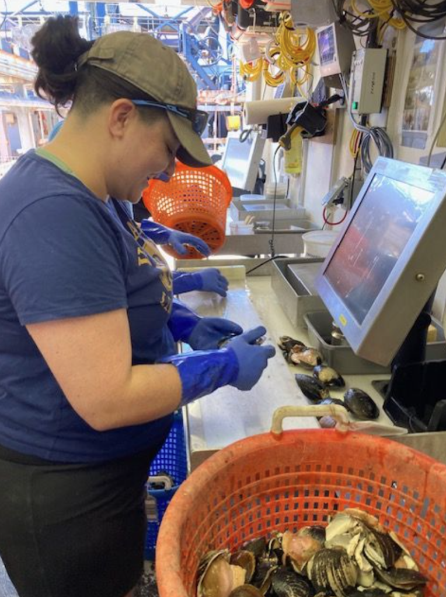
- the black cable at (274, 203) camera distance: 263.8 centimeters.
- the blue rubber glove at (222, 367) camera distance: 131.7 centimeters.
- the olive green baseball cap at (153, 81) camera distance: 119.2 centimeters.
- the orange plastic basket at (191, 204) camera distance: 222.0 centimeters.
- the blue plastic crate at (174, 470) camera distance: 193.5 centimeters.
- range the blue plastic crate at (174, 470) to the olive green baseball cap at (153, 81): 115.1 centimeters.
